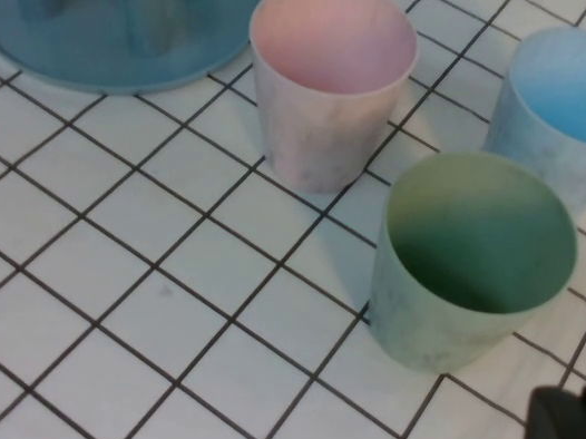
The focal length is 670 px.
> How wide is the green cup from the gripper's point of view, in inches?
about 3.8 inches
